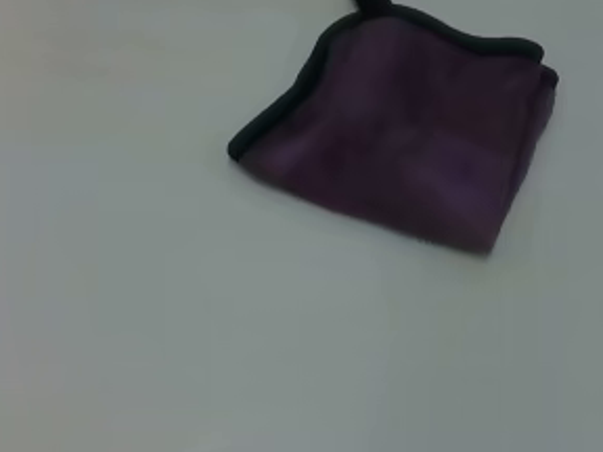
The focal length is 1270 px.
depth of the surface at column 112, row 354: 53.4 centimeters
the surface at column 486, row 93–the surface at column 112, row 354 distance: 21.2 centimeters
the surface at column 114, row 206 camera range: 57.7 centimeters
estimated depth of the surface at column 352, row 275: 55.6 centimeters
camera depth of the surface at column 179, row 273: 55.7 centimeters
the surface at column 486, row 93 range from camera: 59.7 centimeters
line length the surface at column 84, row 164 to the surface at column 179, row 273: 7.4 centimeters
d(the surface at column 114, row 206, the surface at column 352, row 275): 11.3 centimeters
